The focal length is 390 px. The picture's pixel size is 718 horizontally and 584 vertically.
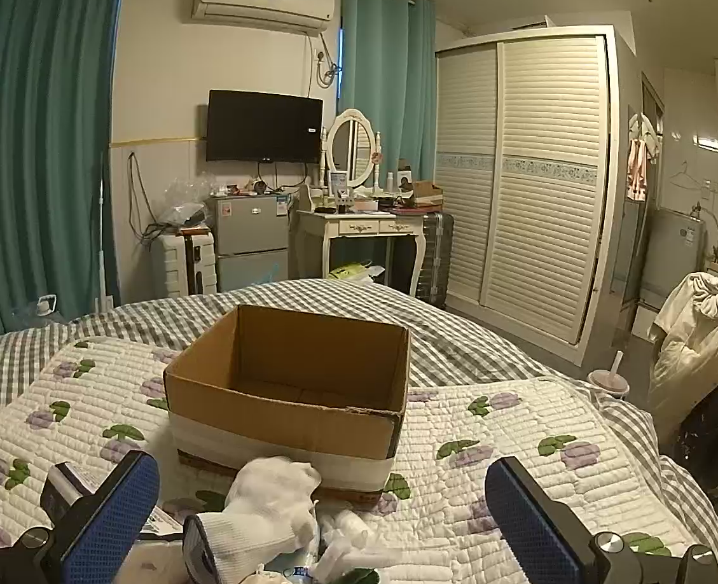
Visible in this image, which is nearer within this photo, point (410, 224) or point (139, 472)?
point (139, 472)

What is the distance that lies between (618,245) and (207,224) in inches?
92.52

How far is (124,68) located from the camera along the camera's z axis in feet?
5.452

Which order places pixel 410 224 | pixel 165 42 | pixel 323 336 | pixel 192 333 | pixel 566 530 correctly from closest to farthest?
pixel 566 530, pixel 323 336, pixel 192 333, pixel 165 42, pixel 410 224

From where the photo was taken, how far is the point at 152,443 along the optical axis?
0.361m

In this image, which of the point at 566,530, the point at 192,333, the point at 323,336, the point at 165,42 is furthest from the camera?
the point at 165,42

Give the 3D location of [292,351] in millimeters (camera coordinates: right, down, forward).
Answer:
(-83, 75, 486)

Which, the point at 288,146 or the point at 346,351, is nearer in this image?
the point at 346,351

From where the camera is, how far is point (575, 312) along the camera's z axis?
209.4cm

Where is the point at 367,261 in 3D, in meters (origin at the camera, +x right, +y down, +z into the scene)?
(0.058, -0.207, 2.688)

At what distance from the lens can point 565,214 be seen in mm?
2080

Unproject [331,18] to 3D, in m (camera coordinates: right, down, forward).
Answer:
(-0.131, -1.790, 2.098)

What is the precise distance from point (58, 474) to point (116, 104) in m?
2.214

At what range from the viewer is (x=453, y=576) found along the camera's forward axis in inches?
9.63

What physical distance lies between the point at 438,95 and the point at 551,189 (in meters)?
1.230

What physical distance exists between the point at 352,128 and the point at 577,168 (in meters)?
1.454

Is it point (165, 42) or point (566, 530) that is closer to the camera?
point (566, 530)

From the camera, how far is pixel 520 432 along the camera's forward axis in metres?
0.395

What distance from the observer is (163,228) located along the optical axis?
6.070 ft

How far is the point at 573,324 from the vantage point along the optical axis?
6.949 ft

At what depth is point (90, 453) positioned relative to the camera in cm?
32.3

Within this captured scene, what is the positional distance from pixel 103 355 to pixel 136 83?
1.989 m

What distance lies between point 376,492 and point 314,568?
0.371ft
